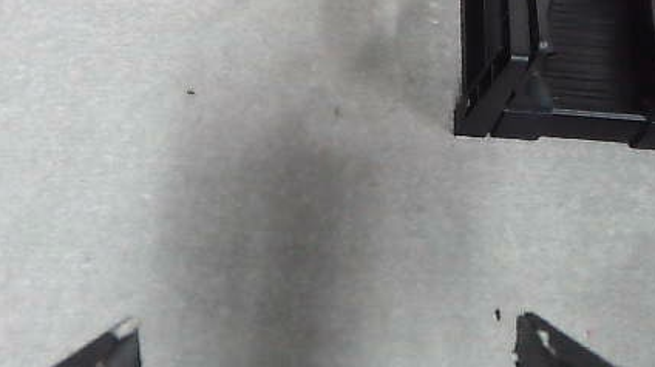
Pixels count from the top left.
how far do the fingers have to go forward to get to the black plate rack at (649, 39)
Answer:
25.6 centimetres
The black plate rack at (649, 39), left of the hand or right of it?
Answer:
right
